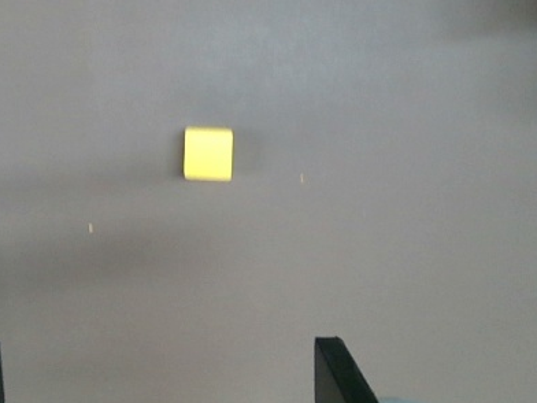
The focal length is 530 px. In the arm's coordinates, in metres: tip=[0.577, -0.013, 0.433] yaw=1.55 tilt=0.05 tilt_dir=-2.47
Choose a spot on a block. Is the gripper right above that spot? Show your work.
Block: pixel (207, 147)
Where the gripper would land: (194, 180)
Error right in the image ≈ 0.015 m
Error up in the image ≈ 0.039 m
Image right, in the arm's axes = (cos(yaw), sin(yaw)) = (cos(1.55), sin(1.55)) = (0.021, 1.000)
Image up, in the arm's axes = (-sin(yaw), cos(yaw)) = (-1.000, 0.021)
Move = error right × image right + error up × image up = 0.015 × (0.021, 1.000) + 0.039 × (-1.000, 0.021) = (-0.039, 0.016) m
Goal = tip + move = (0.577, -0.013) + (-0.039, 0.016) = (0.538, 0.003) m
Distance to move = √((-0.039)² + 0.016²) = 0.042 m
Lined up (within 0.02 m)? 0.042 ≥ 0.02, so no
